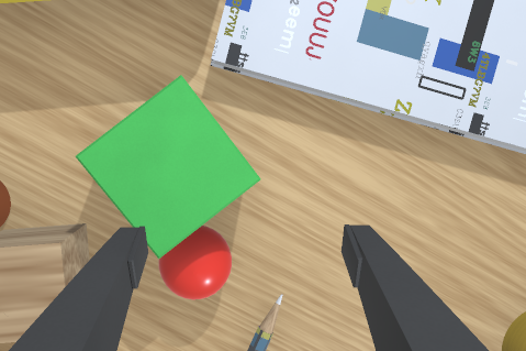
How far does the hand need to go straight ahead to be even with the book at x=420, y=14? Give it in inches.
roughly 5.2 inches
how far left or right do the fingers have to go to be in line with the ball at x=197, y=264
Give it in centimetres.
left: 2.3 centimetres
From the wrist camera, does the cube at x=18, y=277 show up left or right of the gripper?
left
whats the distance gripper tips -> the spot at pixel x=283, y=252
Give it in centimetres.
roughly 12.4 centimetres
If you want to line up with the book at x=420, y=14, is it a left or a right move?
right
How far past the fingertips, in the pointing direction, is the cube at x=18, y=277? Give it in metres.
roughly 0.040 metres
